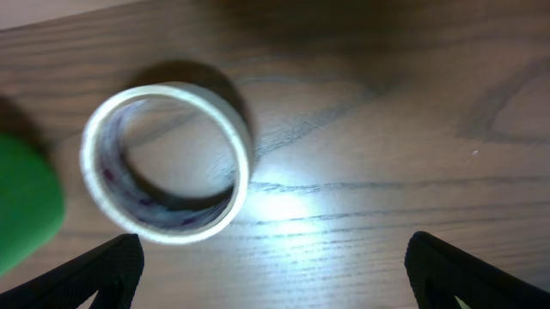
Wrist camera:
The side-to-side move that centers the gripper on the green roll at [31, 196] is 14.3 centimetres to the left.
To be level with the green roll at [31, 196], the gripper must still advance 6.5 centimetres.
